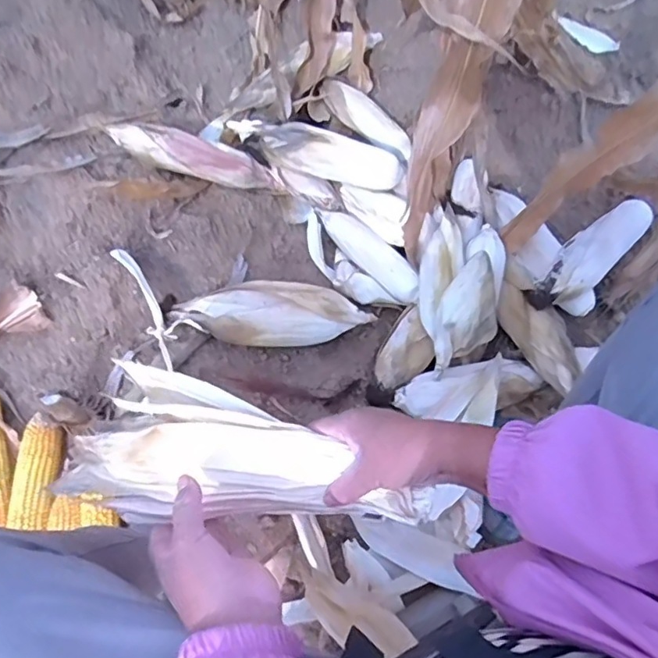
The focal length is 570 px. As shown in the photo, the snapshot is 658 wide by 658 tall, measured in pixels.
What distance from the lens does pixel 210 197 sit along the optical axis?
1028mm

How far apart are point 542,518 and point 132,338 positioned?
25.79 inches

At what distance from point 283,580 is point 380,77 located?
93.2 cm

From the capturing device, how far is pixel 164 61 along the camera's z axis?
119.7 cm

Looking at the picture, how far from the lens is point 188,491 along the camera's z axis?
0.42 meters

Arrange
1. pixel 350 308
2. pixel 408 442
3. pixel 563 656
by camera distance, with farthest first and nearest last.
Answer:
pixel 350 308 → pixel 408 442 → pixel 563 656

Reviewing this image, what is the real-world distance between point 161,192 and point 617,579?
83.8 centimetres

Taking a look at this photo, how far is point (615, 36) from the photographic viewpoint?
1203 millimetres

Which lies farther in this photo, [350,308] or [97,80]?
[97,80]

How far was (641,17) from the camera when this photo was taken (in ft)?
4.04

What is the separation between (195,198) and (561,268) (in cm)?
62.7

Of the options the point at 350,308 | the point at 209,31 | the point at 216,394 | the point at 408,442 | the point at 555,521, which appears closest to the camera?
the point at 555,521

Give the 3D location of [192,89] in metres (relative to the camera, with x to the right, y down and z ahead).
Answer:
(-0.275, -0.483, 1.155)

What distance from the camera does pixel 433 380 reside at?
0.84m

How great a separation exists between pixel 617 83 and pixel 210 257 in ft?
2.87

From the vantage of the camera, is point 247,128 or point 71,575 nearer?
point 71,575

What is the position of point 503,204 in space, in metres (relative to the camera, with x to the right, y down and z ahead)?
(0.298, -0.212, 0.969)

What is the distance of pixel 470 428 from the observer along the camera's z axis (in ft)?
1.39

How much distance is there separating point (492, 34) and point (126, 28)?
80.7cm

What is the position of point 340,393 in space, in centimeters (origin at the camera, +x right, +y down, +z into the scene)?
(1.8, 9.5, 85.0)

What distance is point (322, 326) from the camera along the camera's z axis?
0.86 metres

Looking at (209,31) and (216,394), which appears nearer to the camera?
(216,394)

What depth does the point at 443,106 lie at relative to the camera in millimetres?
862
